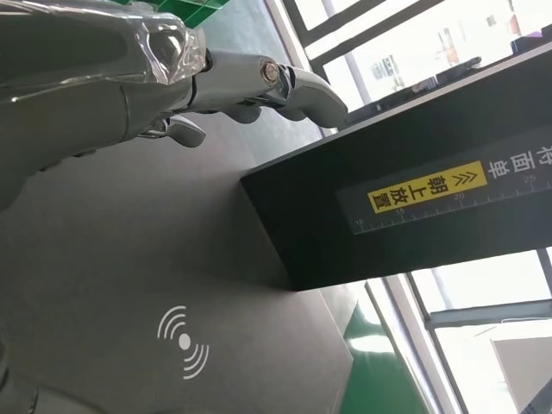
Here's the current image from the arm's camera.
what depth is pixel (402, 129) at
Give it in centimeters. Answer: Approx. 28.5 centimeters.
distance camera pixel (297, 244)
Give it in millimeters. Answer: Approx. 369 millimeters.
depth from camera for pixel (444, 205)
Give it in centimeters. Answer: Approx. 29.5 centimeters.
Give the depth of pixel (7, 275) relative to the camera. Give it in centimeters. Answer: Approx. 15.8 centimeters.
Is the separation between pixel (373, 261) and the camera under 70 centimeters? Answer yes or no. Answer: Yes.
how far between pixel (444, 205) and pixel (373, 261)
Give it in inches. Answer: Approx. 3.1 inches.
